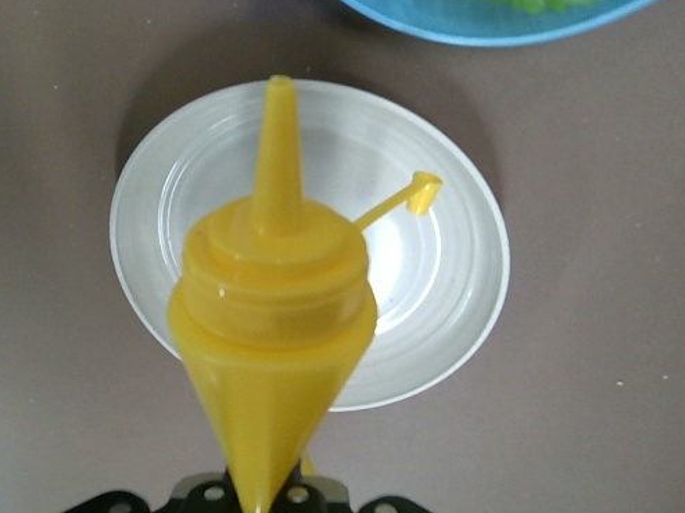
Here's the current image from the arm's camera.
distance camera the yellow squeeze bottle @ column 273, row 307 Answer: Around 11.7 centimeters.
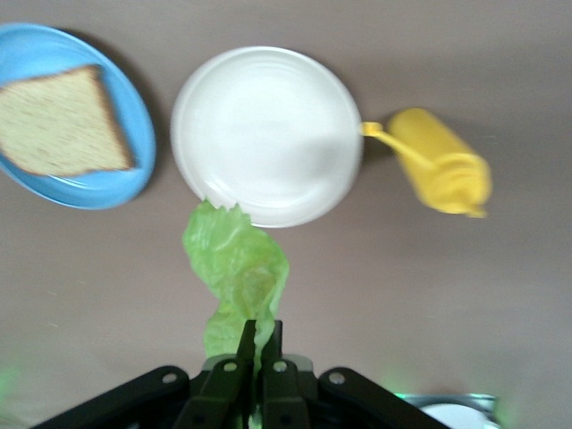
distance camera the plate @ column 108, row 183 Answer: Around 41.3 centimeters.
